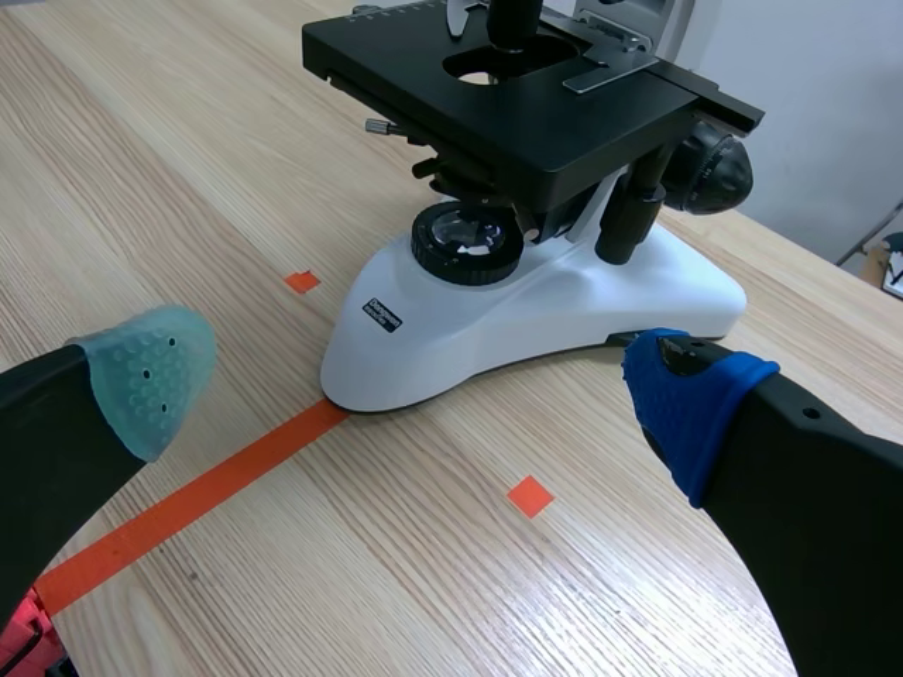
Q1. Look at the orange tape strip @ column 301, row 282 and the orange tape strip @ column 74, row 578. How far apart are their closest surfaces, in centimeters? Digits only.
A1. 9.6

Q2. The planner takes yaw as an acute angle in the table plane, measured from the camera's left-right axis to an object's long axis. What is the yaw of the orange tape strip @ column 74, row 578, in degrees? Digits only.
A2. 45

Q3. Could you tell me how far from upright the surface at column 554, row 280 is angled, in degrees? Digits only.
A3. 64

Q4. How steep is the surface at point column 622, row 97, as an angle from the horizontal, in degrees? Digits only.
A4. 3

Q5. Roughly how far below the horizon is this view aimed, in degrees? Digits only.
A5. 48

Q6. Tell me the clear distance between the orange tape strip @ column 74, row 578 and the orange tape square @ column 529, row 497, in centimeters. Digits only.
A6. 10.2

